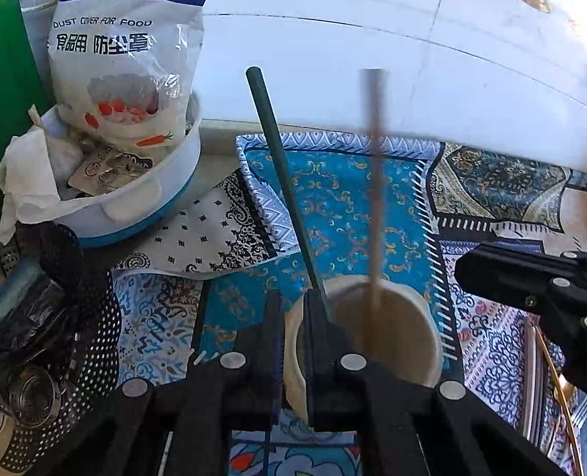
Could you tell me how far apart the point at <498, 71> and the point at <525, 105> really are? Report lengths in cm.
approx. 6.3 cm
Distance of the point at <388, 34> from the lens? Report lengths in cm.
approx. 24.4 cm
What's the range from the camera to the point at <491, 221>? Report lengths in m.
approx. 0.345 m
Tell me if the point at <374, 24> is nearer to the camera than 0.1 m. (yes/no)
no
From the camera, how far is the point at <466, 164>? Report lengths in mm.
approx. 338 mm
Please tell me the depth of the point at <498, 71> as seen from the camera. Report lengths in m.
approx. 0.250 m
